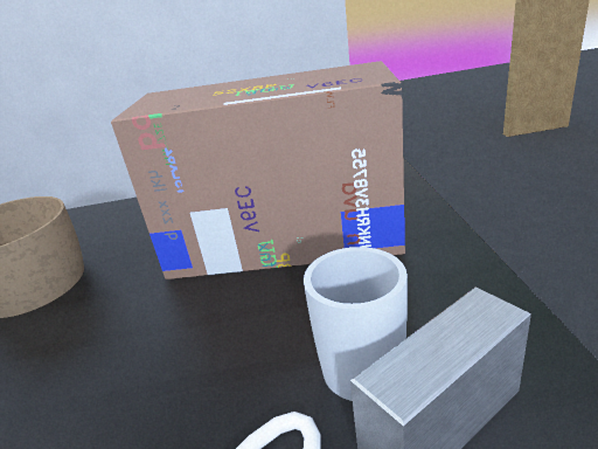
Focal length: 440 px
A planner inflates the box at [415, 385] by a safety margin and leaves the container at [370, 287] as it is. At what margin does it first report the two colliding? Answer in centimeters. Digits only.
0.9
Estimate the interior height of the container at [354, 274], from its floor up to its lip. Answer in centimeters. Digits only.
4.5
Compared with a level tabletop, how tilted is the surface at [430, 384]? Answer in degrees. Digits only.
0
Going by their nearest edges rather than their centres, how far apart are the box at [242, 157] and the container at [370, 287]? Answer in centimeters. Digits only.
6.0
